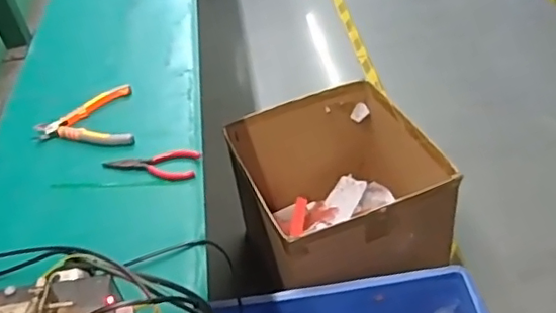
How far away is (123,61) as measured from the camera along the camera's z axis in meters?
0.985

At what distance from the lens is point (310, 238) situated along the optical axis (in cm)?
116.6

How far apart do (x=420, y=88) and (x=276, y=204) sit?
40.60 inches

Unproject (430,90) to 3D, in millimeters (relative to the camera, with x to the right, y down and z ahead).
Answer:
(575, -250, 2196)

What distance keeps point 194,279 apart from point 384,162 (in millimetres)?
990

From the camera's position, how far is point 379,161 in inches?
60.85

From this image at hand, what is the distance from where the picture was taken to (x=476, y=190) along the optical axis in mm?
1648

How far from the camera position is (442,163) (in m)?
1.255

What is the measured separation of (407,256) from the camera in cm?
124.2

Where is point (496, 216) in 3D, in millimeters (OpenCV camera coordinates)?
(611, 168, 1620)

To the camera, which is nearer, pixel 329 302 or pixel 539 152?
pixel 329 302

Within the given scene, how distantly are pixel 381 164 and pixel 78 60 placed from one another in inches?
33.24

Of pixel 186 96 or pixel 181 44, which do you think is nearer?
pixel 186 96

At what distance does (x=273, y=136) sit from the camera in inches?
59.85

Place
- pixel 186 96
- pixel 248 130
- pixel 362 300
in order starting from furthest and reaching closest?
pixel 248 130
pixel 362 300
pixel 186 96

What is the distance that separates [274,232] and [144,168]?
19.01 inches

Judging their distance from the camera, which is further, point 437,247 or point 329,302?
point 437,247

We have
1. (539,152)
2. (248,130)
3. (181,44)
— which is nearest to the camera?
(181,44)

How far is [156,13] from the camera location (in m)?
1.119

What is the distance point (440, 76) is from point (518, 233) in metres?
0.938

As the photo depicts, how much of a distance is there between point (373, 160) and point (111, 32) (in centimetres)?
78.7

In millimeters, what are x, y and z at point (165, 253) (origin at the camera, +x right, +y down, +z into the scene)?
(-123, 106, 633)

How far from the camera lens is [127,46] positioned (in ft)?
3.356
